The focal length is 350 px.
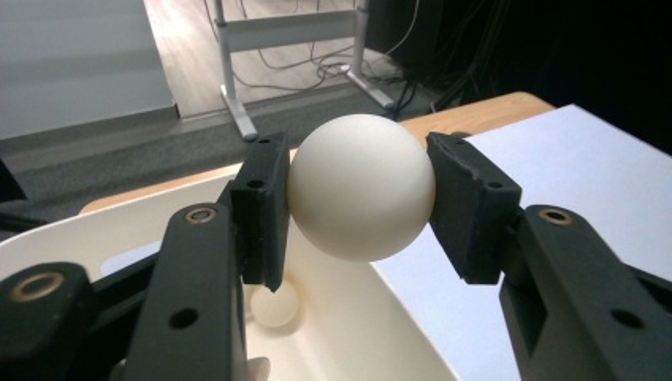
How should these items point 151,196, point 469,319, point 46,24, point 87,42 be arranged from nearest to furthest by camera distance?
point 151,196 → point 469,319 → point 46,24 → point 87,42

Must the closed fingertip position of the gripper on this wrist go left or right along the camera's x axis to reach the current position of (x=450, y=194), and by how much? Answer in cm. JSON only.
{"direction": "right", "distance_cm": 2.8}

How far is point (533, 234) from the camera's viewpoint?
0.07m

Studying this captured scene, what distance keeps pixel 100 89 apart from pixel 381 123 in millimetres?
1789

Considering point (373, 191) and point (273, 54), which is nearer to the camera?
point (373, 191)

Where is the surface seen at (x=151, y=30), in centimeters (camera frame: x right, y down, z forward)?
(-78.2, -67.6, 144.7)

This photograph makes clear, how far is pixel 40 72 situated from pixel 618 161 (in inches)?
73.40

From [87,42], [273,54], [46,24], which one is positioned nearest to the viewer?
[46,24]

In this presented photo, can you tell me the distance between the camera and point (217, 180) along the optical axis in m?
0.22

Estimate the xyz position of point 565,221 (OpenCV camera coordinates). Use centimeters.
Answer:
(5.1, 0.7, 7.6)

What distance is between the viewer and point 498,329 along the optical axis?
30.9 cm

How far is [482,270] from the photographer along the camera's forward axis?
0.09 meters

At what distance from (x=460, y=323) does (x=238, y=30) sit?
1674 millimetres

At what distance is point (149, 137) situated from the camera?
5.197ft

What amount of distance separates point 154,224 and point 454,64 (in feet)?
6.22

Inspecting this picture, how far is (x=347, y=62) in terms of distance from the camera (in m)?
2.37

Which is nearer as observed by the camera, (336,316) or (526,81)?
(336,316)

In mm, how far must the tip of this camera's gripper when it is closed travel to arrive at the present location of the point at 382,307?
97

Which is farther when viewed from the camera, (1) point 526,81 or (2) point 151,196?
(1) point 526,81

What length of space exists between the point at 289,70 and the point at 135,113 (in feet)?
3.17

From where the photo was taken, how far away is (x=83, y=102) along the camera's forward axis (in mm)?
1497

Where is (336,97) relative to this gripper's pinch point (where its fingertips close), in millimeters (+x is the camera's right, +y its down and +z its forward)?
(1, -535, 1893)

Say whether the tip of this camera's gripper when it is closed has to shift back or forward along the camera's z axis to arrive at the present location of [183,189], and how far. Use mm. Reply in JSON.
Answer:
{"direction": "forward", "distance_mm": 100}

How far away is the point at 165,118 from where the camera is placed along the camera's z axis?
168.1cm

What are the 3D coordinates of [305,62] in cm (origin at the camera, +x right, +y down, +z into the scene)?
(-20.7, -86.3, 232.0)

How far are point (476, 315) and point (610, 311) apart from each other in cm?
29.3

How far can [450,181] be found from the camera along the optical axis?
3.81 inches
